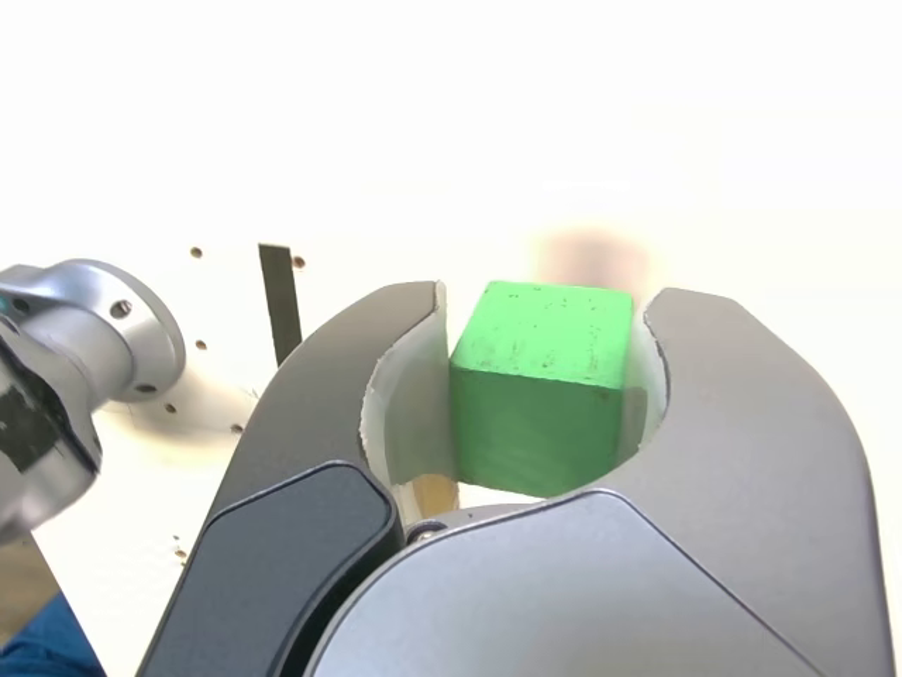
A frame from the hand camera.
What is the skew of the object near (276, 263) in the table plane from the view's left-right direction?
roughly 88°
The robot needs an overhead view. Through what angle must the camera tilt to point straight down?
roughly 32°
